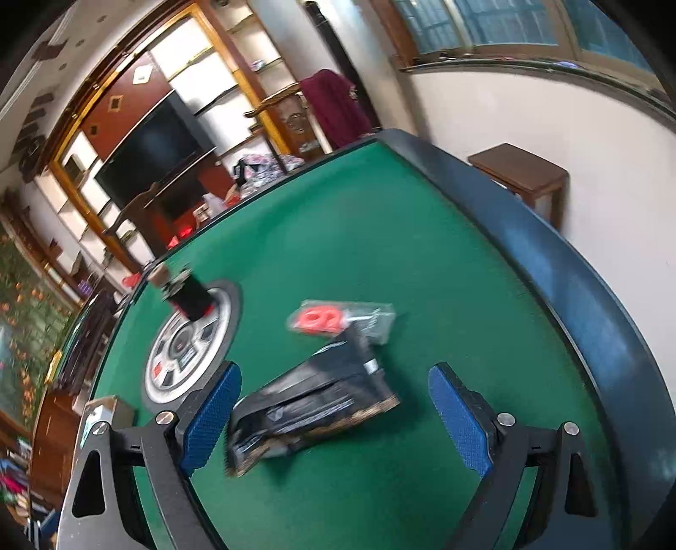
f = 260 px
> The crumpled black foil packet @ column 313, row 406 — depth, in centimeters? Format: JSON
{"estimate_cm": 14.8}
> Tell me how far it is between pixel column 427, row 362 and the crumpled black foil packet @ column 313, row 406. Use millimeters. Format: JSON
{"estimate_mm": 83}
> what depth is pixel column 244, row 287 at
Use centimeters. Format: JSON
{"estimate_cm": 34.0}
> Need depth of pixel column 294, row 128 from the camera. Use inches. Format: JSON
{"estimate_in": 40.4}
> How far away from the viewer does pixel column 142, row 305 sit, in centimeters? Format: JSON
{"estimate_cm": 53.5}
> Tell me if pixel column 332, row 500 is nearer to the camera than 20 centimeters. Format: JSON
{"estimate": true}
